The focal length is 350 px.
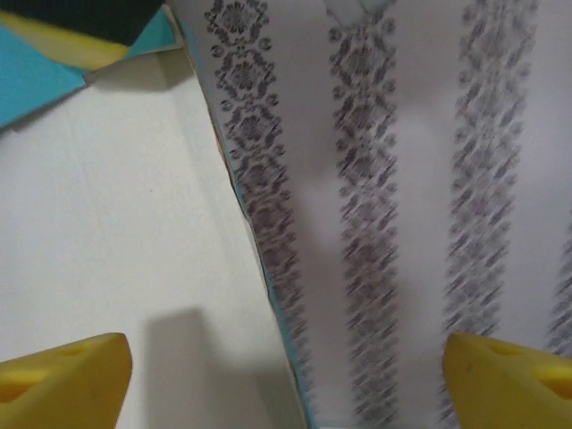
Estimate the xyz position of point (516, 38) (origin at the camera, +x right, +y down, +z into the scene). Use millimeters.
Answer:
(232, -181, 351)

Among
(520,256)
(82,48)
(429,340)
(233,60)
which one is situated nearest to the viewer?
(82,48)

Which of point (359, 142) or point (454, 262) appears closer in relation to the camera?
point (359, 142)

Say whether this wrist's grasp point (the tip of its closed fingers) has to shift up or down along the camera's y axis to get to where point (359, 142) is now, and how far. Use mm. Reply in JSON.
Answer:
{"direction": "up", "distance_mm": 125}

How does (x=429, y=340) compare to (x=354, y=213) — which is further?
(x=429, y=340)

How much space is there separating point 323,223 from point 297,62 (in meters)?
0.199

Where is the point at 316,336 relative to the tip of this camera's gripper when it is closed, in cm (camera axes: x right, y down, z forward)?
(4.6, 14.5, 44.4)

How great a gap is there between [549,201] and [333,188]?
0.252m

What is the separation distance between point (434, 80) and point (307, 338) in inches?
15.48

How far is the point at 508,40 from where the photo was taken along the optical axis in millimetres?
353

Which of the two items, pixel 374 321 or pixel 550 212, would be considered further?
pixel 374 321

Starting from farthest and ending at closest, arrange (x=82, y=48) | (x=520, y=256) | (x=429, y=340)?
(x=429, y=340)
(x=520, y=256)
(x=82, y=48)

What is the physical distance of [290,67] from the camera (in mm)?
394

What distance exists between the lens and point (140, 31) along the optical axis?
0.110 m

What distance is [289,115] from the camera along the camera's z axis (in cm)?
41.5

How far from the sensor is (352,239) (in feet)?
1.527

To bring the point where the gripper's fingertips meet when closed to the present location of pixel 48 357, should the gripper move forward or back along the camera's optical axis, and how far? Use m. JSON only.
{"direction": "back", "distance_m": 0.017}

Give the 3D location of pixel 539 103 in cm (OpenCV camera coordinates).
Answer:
(27.0, -12.3, 37.0)

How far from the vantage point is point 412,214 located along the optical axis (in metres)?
0.439

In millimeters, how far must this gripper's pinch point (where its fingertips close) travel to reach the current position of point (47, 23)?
117

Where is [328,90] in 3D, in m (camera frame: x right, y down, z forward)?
(0.048, -0.145, 0.398)

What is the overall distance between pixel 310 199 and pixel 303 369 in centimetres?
29.3

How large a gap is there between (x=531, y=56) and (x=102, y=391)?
45.1 cm

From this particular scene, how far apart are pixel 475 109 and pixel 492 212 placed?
0.127 m

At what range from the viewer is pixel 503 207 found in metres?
0.419

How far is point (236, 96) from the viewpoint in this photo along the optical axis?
16.31 inches

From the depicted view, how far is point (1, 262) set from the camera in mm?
179
